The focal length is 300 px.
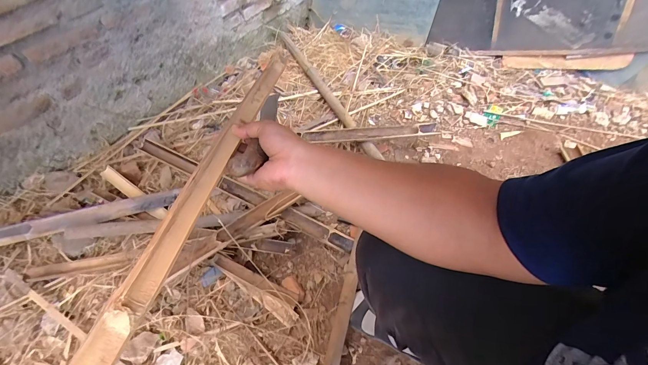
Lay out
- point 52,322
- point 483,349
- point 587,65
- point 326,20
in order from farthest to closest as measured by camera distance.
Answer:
point 326,20, point 587,65, point 52,322, point 483,349

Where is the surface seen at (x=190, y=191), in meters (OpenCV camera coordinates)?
(-0.149, 0.010, 0.338)

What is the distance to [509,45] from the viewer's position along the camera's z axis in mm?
1837

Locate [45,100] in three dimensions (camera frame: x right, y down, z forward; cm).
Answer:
(-100.0, -29.6, 108.5)

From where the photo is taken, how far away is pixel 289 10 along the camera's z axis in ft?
6.245

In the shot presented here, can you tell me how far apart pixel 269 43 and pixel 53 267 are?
1.480 meters

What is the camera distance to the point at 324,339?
2.440 ft

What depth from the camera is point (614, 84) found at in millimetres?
1495

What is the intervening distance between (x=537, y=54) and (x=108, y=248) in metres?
2.106

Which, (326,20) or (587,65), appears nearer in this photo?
(587,65)

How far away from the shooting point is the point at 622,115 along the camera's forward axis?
1.377 meters

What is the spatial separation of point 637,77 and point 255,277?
78.07 inches

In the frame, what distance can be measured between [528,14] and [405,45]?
673 mm

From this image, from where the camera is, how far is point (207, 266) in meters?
0.873

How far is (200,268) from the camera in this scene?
85.2 centimetres

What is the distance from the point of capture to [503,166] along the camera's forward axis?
1182 millimetres

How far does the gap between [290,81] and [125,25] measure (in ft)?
2.267

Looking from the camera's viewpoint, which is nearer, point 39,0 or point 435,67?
point 39,0

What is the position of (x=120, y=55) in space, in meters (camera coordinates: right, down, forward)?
(-0.823, -0.511, 1.220)

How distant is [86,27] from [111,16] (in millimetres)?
99

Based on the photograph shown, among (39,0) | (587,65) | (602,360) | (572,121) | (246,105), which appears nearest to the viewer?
(602,360)

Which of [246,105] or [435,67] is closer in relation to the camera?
[246,105]

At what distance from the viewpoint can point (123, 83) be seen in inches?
49.71
